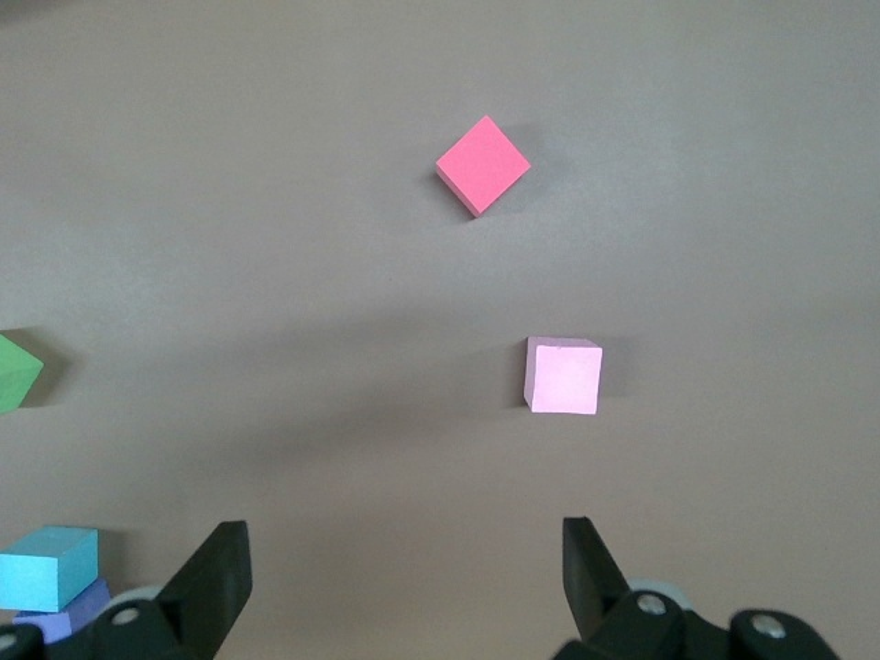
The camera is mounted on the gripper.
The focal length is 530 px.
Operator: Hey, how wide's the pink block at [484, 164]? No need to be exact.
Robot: 6 centimetres.
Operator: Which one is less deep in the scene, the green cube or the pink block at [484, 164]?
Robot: The pink block.
